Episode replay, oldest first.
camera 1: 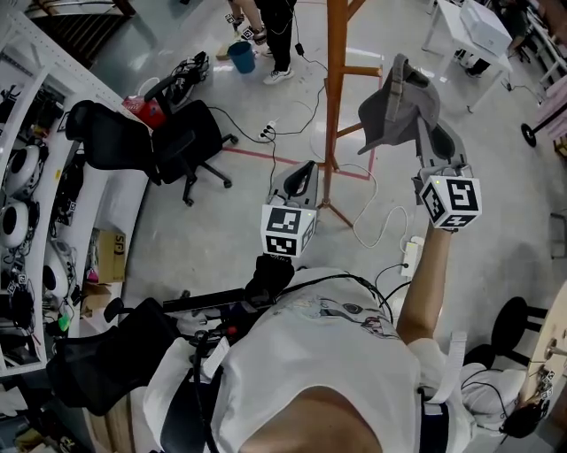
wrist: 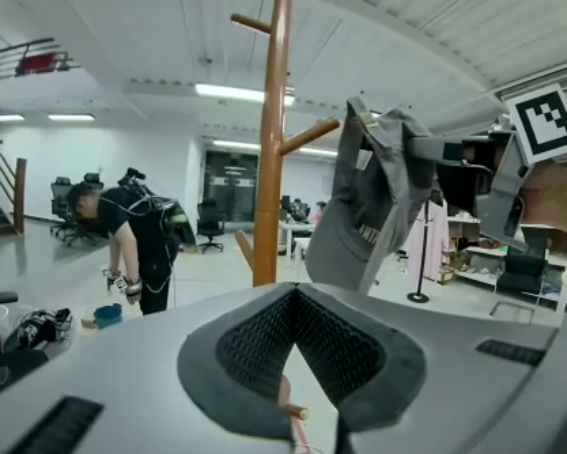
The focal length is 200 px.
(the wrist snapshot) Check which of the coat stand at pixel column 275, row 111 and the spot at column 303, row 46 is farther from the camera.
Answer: The spot at column 303, row 46.
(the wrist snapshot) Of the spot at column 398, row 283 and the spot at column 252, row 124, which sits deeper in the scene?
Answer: The spot at column 252, row 124.
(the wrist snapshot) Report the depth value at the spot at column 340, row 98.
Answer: 2.72 m.
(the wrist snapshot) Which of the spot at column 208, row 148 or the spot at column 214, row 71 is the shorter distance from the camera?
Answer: The spot at column 214, row 71.
